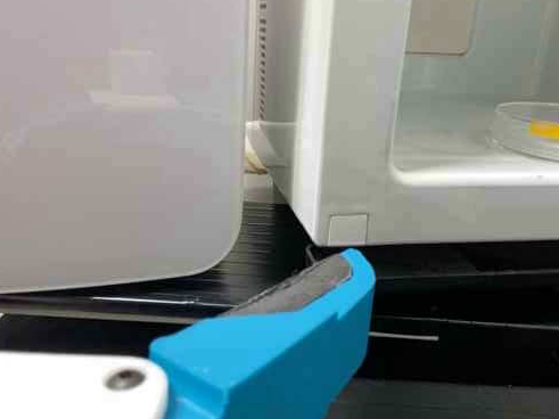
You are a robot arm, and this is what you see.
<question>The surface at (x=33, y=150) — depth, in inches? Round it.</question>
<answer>9</answer>
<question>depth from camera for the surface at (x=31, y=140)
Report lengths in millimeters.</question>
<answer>230</answer>
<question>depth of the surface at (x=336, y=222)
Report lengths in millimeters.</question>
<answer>223</answer>
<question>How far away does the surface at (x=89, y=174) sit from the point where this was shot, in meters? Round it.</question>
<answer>0.24</answer>
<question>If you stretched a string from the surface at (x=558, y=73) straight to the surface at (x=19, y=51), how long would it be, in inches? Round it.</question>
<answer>16</answer>
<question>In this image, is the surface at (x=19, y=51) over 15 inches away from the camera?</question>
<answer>nope</answer>
